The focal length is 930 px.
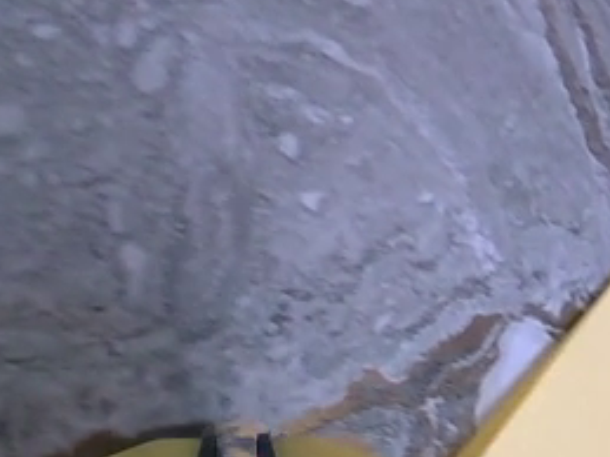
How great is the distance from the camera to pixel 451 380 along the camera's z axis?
0.12 meters

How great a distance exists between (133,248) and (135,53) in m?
0.02

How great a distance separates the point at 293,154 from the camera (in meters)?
0.10

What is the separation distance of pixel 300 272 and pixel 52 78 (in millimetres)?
36

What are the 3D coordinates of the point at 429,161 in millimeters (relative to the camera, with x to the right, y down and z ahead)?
(15, -8, 111)

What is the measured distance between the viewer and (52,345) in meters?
0.09

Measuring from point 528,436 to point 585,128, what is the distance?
4.3 cm

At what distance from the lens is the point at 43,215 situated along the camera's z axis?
82 mm

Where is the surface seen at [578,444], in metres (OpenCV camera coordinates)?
(0.039, 0.031, 0.141)

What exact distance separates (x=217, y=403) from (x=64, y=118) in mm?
35

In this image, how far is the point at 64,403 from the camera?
0.09 metres

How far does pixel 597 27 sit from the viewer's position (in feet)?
0.42

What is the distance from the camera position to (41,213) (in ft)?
0.27

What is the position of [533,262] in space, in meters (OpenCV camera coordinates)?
(0.030, 0.004, 0.127)

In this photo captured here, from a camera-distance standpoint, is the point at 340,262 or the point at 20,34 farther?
the point at 340,262

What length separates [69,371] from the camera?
0.283ft

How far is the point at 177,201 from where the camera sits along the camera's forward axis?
9.0 cm

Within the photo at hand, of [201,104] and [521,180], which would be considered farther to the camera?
[521,180]

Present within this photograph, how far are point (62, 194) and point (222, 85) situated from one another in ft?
0.07

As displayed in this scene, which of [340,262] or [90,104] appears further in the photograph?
[340,262]
